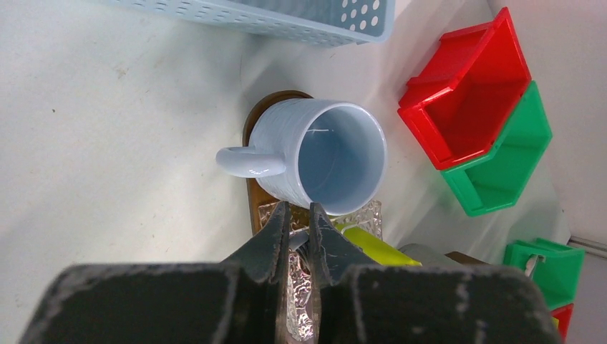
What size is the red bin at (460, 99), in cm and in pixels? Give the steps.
Actual span ≈ 17.2 cm
Edges: (442, 35), (490, 147)
Span in the image = √((490 − 442)² + (147 − 35)²) = 122 px
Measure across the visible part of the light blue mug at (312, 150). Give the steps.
Actual span ≈ 12.3 cm
Edges: (253, 129), (383, 175)
Span in the image = √((383 − 253)² + (175 − 129)²) = 138 px
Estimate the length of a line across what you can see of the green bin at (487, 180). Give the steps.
Actual span ≈ 19.1 cm
Edges: (461, 204), (546, 119)
Span in the image = √((546 − 461)² + (204 − 119)²) = 120 px
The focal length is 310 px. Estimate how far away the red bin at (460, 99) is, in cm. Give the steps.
Distance from the camera = focal length × actual span ÷ span in the image = 310 × 17.2 ÷ 122 = 43.7 cm
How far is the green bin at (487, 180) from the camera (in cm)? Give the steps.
Distance from the camera = focal length × actual span ÷ span in the image = 310 × 19.1 ÷ 120 = 49.3 cm
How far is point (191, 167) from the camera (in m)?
0.30
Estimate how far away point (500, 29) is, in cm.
39.7
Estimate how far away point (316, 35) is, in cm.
29.2
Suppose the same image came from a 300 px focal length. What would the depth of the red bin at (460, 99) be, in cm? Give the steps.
Distance from the camera = focal length × actual span ÷ span in the image = 300 × 17.2 ÷ 122 = 42.3 cm
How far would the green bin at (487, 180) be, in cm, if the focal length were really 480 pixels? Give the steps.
Distance from the camera = focal length × actual span ÷ span in the image = 480 × 19.1 ÷ 120 = 76.4 cm
